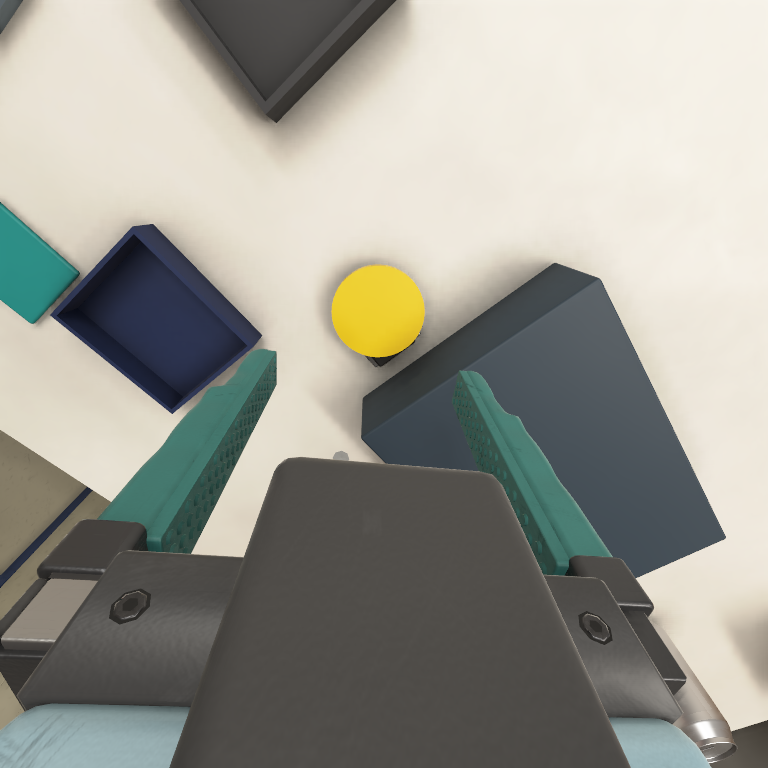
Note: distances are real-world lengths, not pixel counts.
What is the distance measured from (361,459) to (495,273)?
7.71 inches

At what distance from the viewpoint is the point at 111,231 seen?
0.817 ft

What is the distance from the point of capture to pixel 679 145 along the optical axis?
23.7 centimetres

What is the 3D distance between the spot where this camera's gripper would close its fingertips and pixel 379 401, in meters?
0.116

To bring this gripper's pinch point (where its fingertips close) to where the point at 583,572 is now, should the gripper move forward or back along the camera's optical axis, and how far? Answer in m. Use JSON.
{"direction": "back", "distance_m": 0.093}

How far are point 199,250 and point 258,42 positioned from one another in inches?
4.88

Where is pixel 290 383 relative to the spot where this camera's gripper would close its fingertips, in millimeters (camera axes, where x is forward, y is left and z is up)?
(136, 70, -3)

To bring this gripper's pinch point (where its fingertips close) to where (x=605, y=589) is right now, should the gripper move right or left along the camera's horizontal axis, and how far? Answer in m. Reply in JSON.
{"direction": "right", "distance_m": 0.045}

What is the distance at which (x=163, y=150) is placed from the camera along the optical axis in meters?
0.229

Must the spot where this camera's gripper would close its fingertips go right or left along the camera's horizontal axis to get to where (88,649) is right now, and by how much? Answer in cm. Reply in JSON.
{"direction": "left", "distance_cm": 2.9}

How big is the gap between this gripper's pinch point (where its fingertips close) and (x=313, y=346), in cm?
13.4

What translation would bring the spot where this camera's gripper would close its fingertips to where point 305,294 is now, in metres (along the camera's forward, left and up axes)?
(0.104, 0.050, 0.063)

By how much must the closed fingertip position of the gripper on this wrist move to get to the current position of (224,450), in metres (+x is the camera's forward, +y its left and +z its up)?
(-0.064, 0.038, -0.022)

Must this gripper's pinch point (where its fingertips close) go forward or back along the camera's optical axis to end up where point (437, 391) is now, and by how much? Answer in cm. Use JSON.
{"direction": "forward", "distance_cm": 7.6}

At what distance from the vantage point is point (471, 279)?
0.271m

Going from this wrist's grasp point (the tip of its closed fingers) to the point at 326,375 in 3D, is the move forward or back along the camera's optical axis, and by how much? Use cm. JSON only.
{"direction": "forward", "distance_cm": 13.4}

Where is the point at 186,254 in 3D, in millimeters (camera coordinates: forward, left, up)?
(257, 137, 90)

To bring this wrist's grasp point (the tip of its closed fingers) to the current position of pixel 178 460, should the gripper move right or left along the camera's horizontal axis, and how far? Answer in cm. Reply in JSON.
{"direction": "left", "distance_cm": 4.3}

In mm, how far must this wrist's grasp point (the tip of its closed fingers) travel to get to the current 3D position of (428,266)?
133

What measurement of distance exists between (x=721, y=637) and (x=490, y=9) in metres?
0.734
